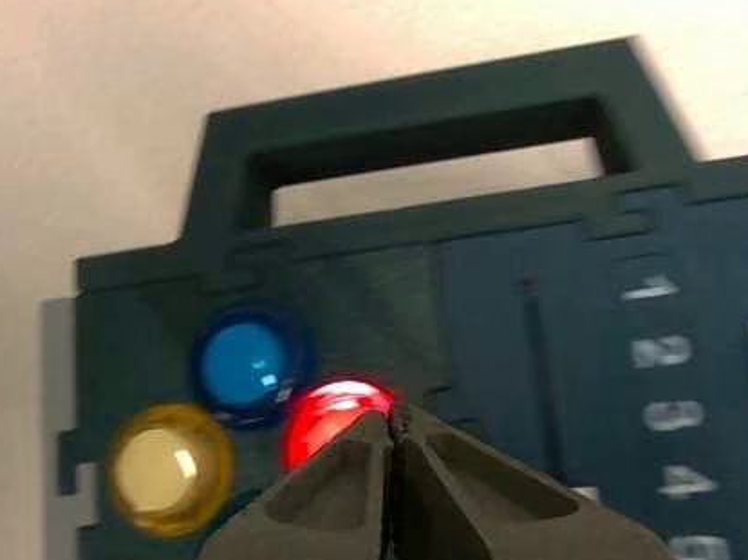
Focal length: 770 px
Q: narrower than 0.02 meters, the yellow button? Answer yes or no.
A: no
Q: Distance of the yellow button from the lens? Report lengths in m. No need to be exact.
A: about 0.19 meters
